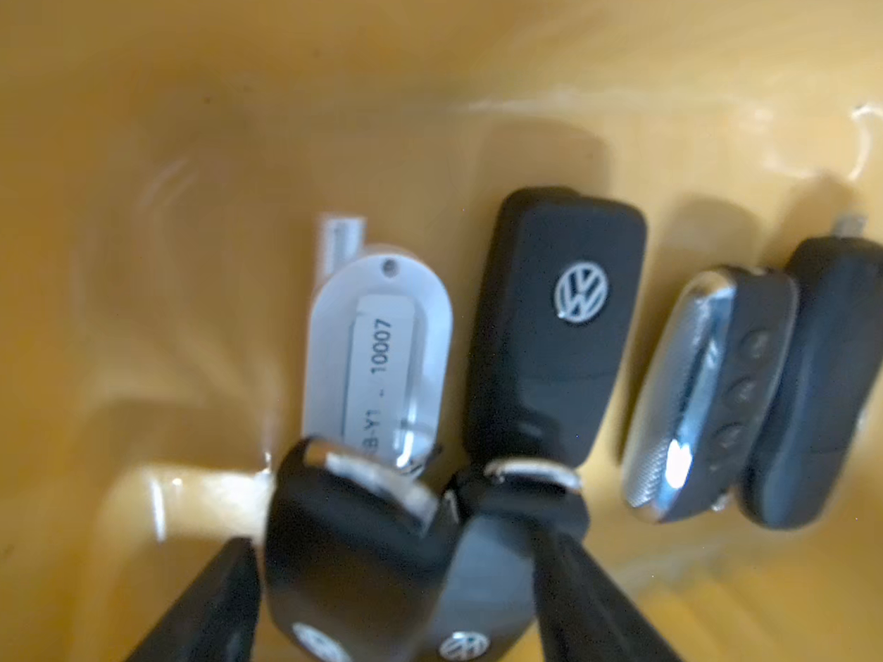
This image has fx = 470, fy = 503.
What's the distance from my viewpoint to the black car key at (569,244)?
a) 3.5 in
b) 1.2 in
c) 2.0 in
a
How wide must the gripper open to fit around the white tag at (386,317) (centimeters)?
1.1 cm
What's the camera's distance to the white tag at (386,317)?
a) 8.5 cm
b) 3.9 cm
a
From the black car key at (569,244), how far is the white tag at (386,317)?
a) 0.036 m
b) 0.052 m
a
